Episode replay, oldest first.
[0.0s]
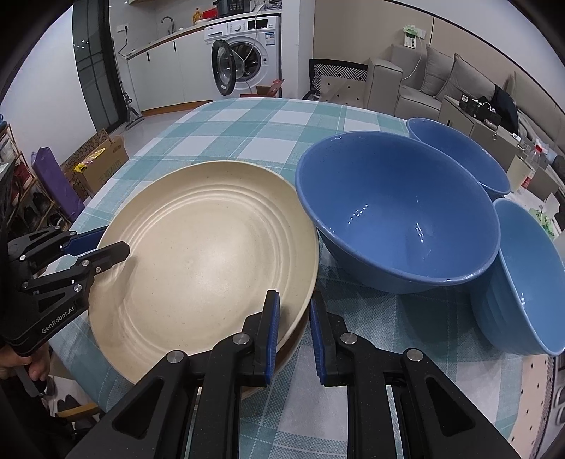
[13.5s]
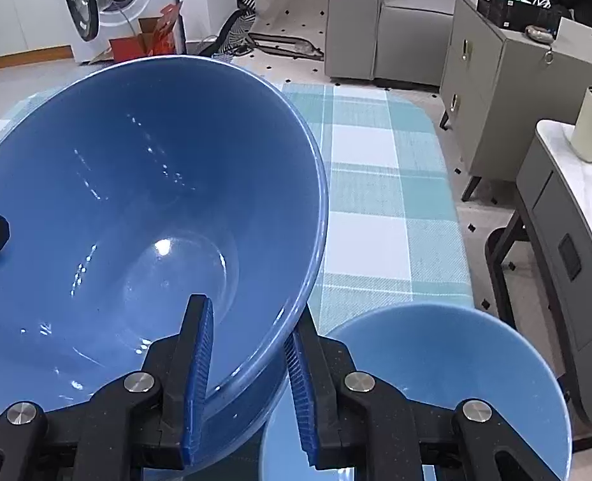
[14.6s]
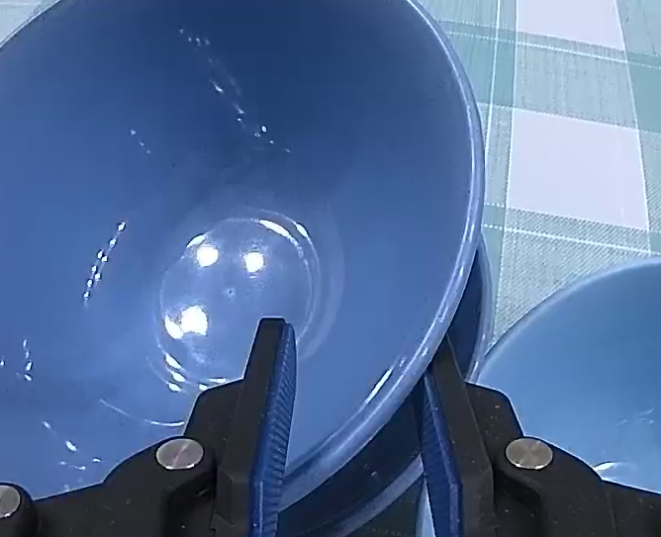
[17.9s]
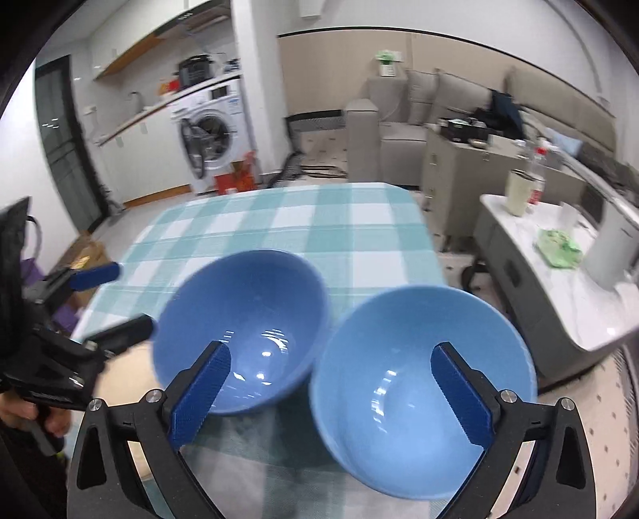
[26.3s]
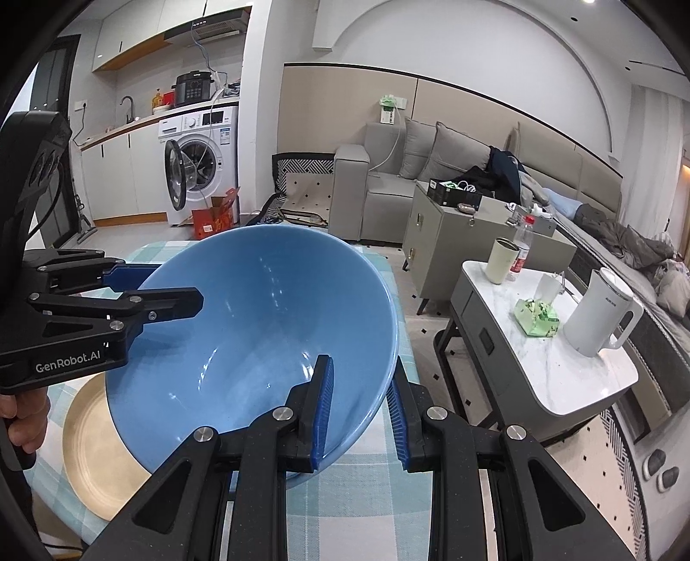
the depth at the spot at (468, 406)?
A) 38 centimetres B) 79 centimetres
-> B
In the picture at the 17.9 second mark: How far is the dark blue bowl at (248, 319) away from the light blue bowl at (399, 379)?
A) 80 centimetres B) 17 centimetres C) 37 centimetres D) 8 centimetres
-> B
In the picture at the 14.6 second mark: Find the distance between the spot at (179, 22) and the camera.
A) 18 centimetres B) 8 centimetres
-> A
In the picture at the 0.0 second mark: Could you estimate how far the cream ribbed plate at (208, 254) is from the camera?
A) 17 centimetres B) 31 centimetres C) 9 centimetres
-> A
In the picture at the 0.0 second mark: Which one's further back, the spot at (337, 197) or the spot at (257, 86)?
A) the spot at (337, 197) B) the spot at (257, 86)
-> B
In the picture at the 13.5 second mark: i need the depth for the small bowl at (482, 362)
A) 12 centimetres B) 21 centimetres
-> B
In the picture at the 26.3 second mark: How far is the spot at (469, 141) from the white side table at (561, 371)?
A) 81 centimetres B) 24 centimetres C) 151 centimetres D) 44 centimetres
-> C
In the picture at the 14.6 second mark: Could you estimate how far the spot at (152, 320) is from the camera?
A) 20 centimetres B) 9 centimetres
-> A
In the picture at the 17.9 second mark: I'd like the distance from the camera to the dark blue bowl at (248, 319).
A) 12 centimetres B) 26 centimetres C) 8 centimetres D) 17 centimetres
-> B
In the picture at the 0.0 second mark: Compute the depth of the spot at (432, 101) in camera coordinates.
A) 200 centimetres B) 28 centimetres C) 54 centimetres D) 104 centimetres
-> D
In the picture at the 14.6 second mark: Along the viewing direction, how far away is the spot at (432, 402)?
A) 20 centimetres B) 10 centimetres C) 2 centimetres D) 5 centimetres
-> B
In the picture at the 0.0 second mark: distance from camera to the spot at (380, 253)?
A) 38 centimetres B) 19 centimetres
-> B
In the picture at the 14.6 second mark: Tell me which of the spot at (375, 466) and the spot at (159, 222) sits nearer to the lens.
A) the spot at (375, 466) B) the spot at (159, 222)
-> A
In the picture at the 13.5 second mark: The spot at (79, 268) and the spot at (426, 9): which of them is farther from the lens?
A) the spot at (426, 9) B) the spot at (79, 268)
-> A
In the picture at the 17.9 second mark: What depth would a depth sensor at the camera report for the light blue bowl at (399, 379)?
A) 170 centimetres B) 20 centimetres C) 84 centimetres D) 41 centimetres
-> B
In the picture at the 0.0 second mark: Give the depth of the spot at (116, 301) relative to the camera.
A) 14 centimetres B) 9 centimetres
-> A
